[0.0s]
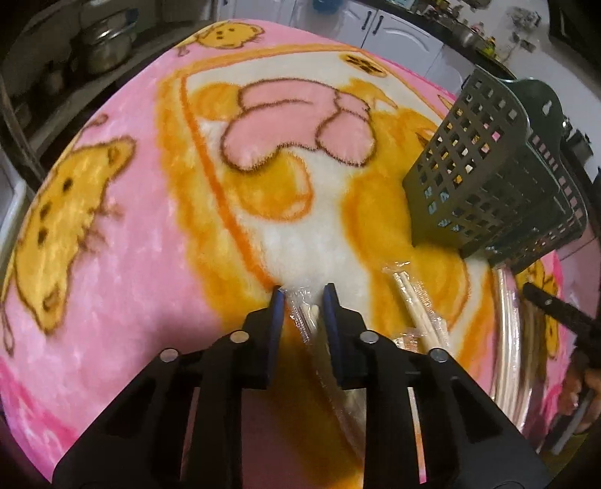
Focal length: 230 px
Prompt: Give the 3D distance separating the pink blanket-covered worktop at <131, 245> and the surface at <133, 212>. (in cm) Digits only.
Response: 2.3

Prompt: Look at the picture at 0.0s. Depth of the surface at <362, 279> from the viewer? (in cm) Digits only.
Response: 13.4

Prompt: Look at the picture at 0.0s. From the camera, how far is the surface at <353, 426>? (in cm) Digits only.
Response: 9.4

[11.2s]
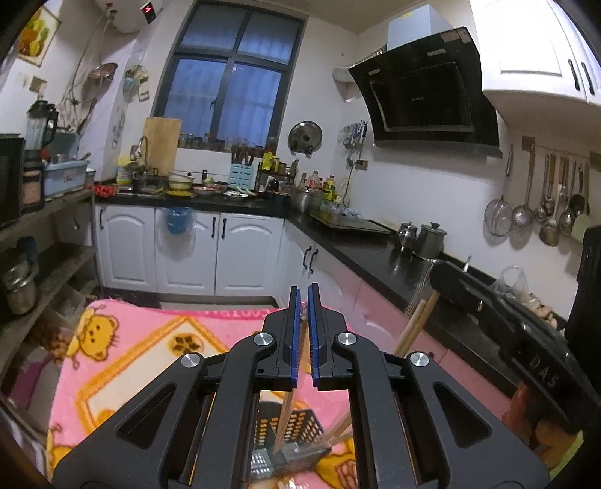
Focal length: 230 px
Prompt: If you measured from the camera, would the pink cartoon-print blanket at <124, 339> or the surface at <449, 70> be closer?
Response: pink cartoon-print blanket at <124, 339>

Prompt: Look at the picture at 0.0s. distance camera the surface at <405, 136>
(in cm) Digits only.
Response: 22.2

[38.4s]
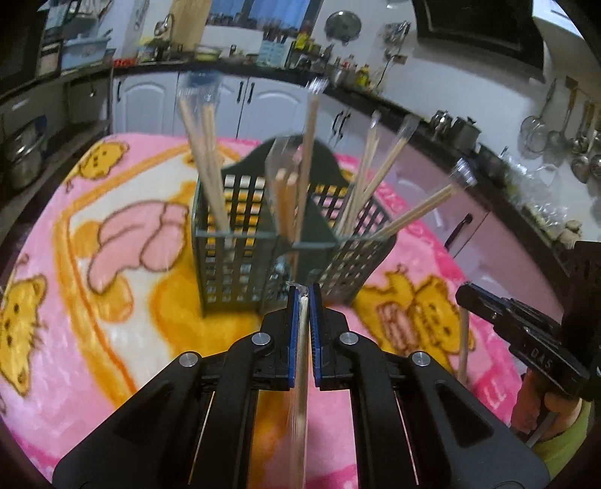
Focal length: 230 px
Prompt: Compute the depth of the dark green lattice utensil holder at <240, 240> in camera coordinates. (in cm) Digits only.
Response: 16.0

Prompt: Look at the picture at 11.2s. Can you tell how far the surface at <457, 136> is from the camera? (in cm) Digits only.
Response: 82.4

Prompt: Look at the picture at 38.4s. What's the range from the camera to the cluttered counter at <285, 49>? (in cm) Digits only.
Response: 135.0

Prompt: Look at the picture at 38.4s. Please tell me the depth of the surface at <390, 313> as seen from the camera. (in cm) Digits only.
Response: 28.0

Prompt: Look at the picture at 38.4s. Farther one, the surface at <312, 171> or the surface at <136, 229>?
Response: surface at <136, 229>

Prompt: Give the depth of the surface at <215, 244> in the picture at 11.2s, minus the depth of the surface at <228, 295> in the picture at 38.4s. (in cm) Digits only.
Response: 117.3

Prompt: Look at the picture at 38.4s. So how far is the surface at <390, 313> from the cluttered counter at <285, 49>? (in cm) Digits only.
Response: 191.7

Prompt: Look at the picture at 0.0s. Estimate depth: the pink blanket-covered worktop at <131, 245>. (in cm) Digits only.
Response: 11.0

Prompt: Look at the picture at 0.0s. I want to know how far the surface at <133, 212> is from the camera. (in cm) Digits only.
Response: 11.8

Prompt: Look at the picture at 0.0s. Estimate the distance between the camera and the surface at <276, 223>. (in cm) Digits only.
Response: 13.7

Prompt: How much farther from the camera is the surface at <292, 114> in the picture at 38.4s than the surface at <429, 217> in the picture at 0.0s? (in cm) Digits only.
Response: 113.6

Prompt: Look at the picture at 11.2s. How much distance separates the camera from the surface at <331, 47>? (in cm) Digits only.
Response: 168.4

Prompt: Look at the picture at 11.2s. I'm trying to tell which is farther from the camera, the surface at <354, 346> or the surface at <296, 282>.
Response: surface at <296, 282>

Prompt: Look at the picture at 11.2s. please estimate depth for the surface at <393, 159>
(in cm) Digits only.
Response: 138.4

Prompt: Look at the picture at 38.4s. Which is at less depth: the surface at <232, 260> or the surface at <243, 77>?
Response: surface at <232, 260>

